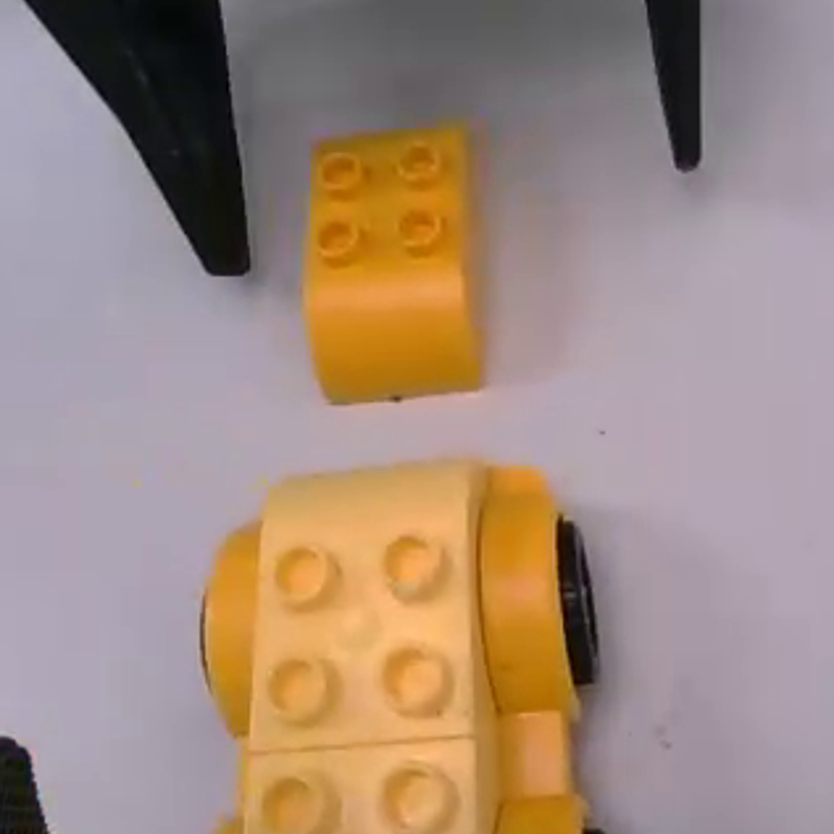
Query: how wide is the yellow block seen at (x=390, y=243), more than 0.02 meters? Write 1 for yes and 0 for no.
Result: 1
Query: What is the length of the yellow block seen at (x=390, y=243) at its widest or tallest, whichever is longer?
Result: It's 5.5 centimeters long.
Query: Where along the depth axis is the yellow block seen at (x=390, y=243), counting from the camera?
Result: 19.8 centimeters.
